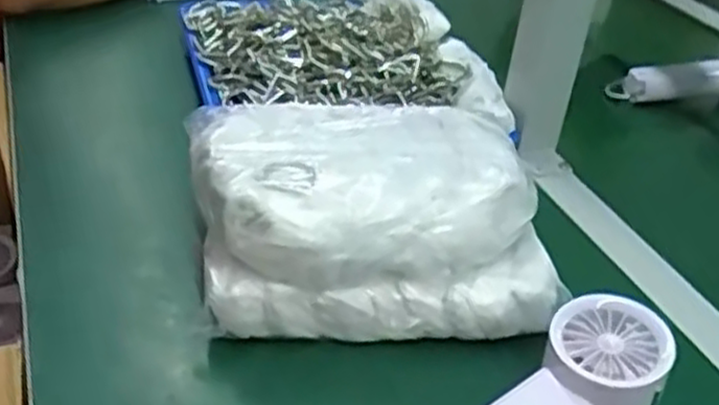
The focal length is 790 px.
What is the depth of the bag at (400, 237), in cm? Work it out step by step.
Endpoints: (203, 285), (564, 285)
True size ≈ 23.3 cm
Size in pixels = 564 − 203 = 361 px
Depth = focal length × true size ÷ size in pixels = 790 × 23.3 ÷ 361 = 51.0 cm
